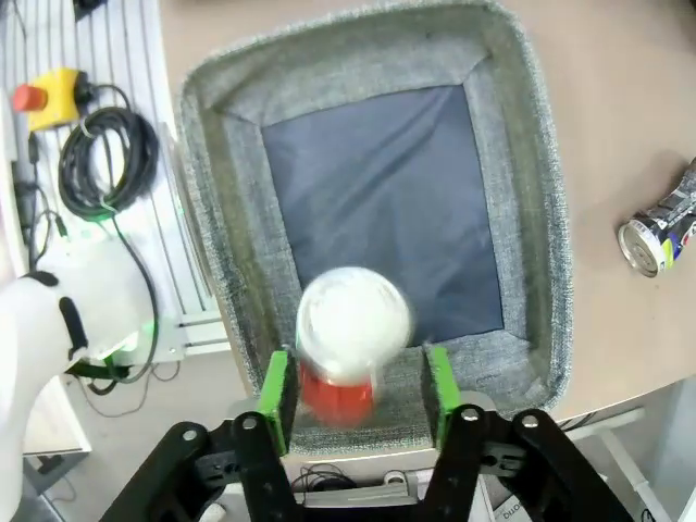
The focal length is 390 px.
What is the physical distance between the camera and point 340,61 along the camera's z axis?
262mm

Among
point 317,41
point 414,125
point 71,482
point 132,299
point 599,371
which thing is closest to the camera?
point 317,41

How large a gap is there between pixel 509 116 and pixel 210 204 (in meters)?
0.22

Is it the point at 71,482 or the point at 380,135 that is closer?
the point at 380,135

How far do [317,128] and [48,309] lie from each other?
30.9 centimetres

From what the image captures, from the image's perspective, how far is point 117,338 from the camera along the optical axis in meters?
0.42

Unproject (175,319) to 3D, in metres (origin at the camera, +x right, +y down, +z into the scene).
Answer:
(-0.234, 0.068, 0.494)

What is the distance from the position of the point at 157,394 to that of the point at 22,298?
3.806 ft

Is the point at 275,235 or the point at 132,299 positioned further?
the point at 132,299

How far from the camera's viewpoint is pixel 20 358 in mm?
256

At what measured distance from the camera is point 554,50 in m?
0.26

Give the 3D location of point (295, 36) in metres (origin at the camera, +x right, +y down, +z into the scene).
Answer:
(-0.032, -0.139, 0.206)

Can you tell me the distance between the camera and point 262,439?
3.62 inches

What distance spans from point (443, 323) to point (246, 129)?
221mm

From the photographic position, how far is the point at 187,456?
86mm

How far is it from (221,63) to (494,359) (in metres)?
0.30

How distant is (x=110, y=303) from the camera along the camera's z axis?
40.4 cm

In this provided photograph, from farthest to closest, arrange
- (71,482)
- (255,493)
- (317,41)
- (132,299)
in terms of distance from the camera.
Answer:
(71,482)
(132,299)
(317,41)
(255,493)

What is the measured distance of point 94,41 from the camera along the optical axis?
0.41m

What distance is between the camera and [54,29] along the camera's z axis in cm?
39.7

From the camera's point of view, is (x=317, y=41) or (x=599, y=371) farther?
(x=599, y=371)

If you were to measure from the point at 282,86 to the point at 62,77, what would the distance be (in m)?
0.35

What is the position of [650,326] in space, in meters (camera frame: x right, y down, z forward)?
(0.308, 0.059, 0.314)
